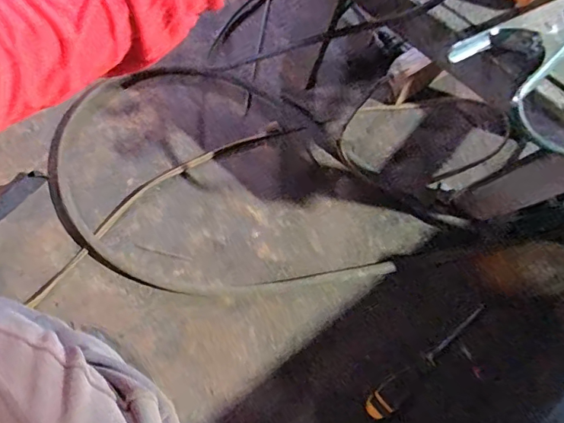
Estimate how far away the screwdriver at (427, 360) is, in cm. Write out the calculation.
Edge pixels: (369, 417), (483, 304)
Physical span parallel to the image plane ≈ 21.3 cm
Span in the image = √((483 − 369)² + (417 − 304)²) = 161 px
Focal length ≈ 470 px
Depth = focal length × physical span ÷ span in the image = 470 × 21.3 ÷ 161 = 62.2 cm
